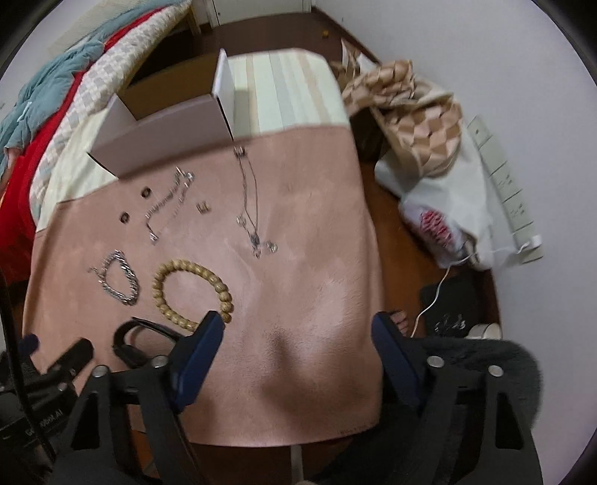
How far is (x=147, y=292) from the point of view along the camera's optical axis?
0.196 m

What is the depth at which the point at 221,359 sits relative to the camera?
0.591 feet

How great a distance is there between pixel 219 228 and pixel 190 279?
56 millimetres

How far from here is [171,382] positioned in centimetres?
6.2

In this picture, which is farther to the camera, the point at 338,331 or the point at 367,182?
the point at 367,182

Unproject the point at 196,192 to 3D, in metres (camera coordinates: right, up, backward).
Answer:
(-0.106, 0.065, -0.222)

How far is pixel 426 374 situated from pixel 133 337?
25.3cm

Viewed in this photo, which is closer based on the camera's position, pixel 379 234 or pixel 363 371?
pixel 363 371

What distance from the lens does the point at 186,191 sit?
0.223 m

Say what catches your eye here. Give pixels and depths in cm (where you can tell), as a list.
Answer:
- bead bracelet (190,291)
- wall power strip (508,194)
- checked bag (410,112): 53.0 cm
- white bag (440,209): 49.5 cm

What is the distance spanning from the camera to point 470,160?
495 mm

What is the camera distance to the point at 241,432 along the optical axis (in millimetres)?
160

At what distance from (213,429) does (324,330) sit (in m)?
0.147

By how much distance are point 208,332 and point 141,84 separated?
1.161 ft

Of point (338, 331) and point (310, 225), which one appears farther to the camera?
point (310, 225)

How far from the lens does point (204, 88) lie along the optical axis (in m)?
0.250

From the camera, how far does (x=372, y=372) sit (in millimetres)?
177

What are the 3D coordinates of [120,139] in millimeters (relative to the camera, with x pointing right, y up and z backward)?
(-201, 130, -180)
